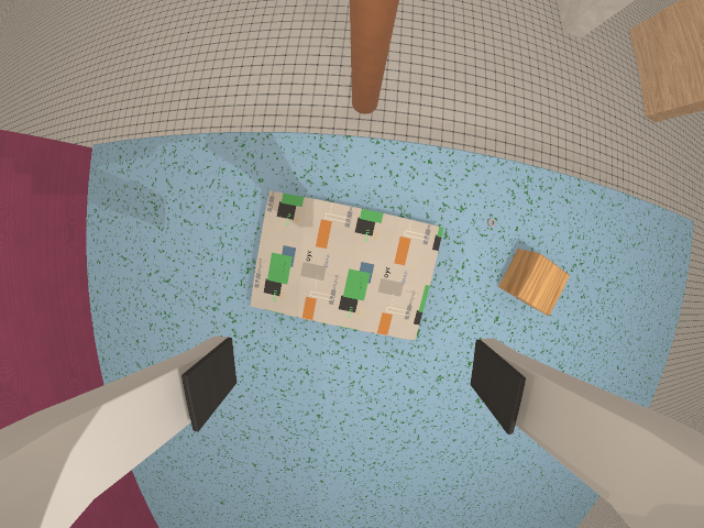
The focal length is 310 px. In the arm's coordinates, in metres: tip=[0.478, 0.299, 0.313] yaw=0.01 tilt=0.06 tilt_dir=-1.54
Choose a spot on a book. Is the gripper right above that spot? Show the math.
Book: pixel (344, 265)
Going straight down, the gripper lands at: (354, 272)
Offset right in the image ≈ -0.011 m
Offset up in the image ≈ 0.009 m
Image right, in the arm's axes = (cos(yaw), sin(yaw)) = (cos(0.01), sin(0.01)) = (1.000, 0.010)
Image up, in the arm's axes = (-sin(yaw), cos(yaw)) = (-0.010, 1.000)
Move = offset right × image right + offset up × image up = -0.011 × (1.000, 0.010) + 0.009 × (-0.010, 1.000) = (-0.011, 0.009) m
Target = tip + move = (0.478, 0.299) + (-0.011, 0.009) = (0.467, 0.308) m
Distance to move = √((-0.011)² + 0.009²) = 0.014 m
Lined up (within 0.02 m)? 0.014 < 0.02, so yes
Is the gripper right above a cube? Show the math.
Cube: pixel (535, 281)
Going straight down, the gripper lands at: (354, 272)
Offset right in the image ≈ 0.217 m
Offset up in the image ≈ -0.004 m
Image right, in the arm's axes = (cos(yaw), sin(yaw)) = (cos(0.01), sin(0.01)) = (1.000, 0.010)
Image up, in the arm's axes = (-sin(yaw), cos(yaw)) = (-0.010, 1.000)
Move = offset right × image right + offset up × image up = 0.217 × (1.000, 0.010) + (-0.004) × (-0.010, 1.000) = (0.217, -0.002) m
Target = tip + move = (0.478, 0.299) + (0.217, -0.002) = (0.695, 0.297) m
Distance to move = √(0.217² + (-0.002)²) = 0.217 m
Lined up (within 0.02 m)? 0.217 ≥ 0.02, so no
